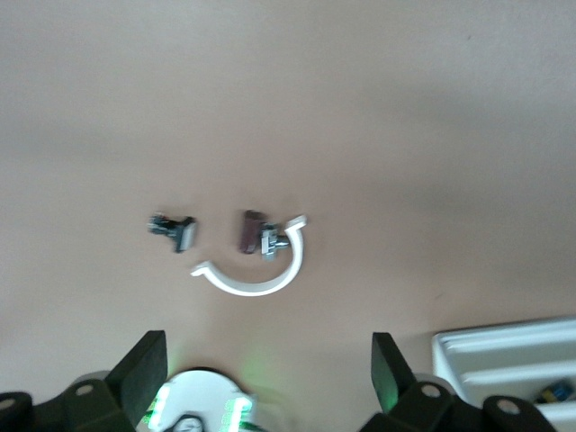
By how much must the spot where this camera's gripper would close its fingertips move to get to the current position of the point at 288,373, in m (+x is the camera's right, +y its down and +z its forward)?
(0.006, 0.233, 0.505)

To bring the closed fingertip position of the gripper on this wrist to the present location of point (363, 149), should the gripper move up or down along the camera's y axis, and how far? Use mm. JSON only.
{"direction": "up", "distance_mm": 157}

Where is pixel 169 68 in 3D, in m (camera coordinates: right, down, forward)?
(-0.152, -0.190, 0.436)

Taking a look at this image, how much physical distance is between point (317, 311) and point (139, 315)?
31.8 centimetres

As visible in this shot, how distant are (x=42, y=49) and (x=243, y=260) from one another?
385 mm

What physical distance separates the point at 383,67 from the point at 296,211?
223mm

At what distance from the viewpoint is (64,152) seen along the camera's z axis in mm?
492

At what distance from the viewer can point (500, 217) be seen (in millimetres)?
508

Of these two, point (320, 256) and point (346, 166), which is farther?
point (320, 256)

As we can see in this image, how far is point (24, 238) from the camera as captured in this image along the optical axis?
0.558 metres

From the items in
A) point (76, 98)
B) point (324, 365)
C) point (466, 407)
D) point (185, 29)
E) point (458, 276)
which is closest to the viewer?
point (466, 407)

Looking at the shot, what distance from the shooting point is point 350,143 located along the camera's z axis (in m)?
0.469

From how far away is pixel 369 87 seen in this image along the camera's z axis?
1.431 feet

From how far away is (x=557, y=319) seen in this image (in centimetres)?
58.5

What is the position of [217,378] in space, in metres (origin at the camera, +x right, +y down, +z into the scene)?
(-0.142, 0.306, 0.669)

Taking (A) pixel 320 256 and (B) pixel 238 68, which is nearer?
(B) pixel 238 68

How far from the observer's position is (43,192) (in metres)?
0.521

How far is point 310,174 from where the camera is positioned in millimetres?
491

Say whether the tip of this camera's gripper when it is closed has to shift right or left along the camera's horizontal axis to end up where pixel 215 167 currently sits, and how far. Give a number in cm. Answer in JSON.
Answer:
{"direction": "left", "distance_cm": 9.6}

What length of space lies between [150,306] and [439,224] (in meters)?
0.499

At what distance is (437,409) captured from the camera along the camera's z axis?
9.7 cm

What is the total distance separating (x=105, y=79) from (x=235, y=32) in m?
0.179

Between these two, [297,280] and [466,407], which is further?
[297,280]

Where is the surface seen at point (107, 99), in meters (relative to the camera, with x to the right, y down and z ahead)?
(-0.241, -0.159, 0.456)

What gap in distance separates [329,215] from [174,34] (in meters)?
0.311

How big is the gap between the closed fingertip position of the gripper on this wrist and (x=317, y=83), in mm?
362

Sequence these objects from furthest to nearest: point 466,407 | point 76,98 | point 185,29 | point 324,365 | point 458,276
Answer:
point 324,365
point 458,276
point 76,98
point 185,29
point 466,407
